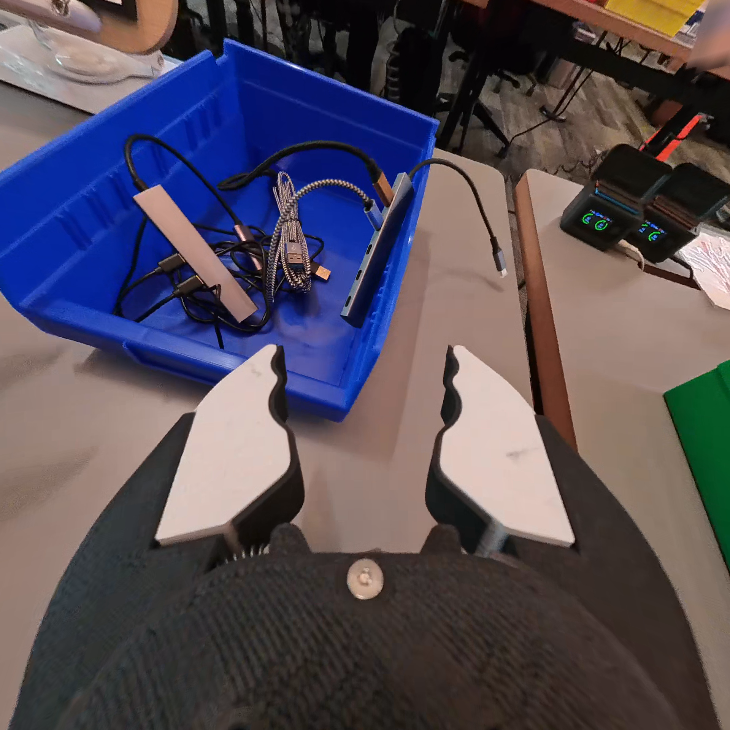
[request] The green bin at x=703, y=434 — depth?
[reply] 26.8 centimeters
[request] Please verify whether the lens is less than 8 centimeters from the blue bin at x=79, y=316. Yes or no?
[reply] No
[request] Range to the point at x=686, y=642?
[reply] 4.7 centimeters
